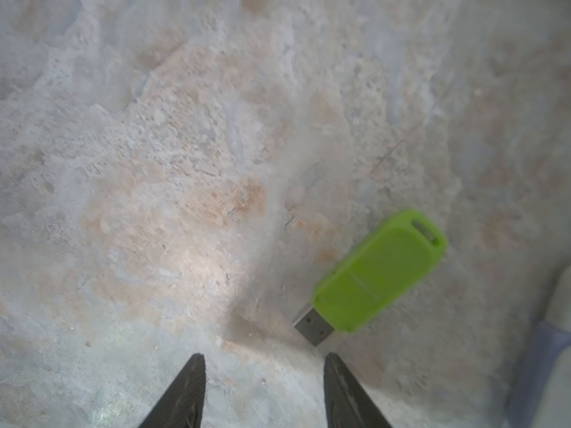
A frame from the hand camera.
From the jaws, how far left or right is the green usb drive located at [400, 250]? Right 1.6 inches.
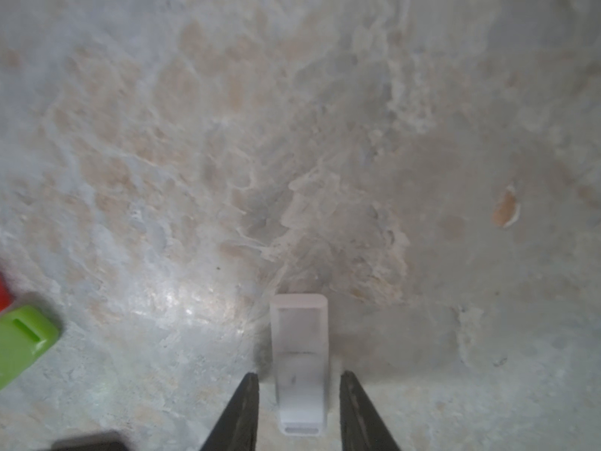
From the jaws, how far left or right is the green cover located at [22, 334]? Left 4.0 inches.
